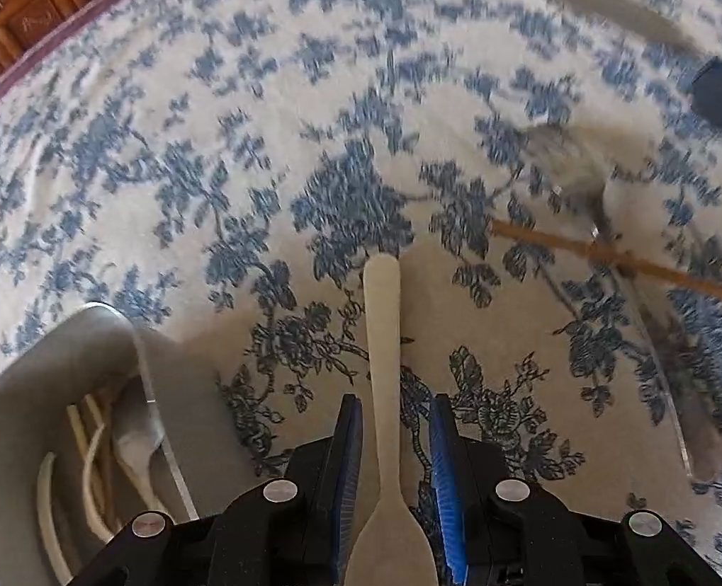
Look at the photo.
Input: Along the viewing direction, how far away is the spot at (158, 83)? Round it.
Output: The depth is 27 cm.
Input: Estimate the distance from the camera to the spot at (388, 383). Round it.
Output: Looks like 15 cm.
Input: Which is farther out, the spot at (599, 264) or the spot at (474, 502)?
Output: Looks like the spot at (599, 264).
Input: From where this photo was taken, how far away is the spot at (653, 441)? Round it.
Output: Its depth is about 13 cm.
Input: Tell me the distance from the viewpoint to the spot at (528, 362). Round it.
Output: Roughly 15 cm.
